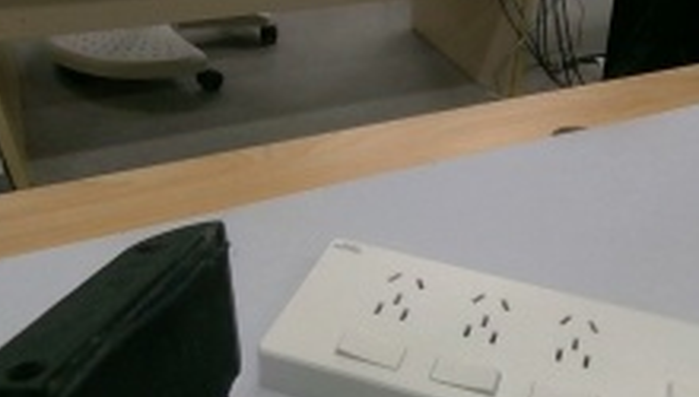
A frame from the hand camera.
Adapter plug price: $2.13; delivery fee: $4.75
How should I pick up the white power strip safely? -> Hold it by the sides of its casing and keep anything metal away from the socket slots.
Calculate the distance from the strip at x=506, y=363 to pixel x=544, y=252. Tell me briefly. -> approx 0.117 m
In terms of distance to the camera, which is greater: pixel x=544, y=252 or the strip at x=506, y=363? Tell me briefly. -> Pixel x=544, y=252, by depth.
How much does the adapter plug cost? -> The adapter plug costs $2.13.
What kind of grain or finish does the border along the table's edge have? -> Light wood grain
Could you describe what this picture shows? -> A white power strip with several sockets sits on a pale tabletop with a wooden edge, with a dark gripper part at the lower left and a wheeled base and cables on the floor beyond.
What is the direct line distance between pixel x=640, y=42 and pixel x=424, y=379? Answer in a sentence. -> The distance is about 1.395 m.
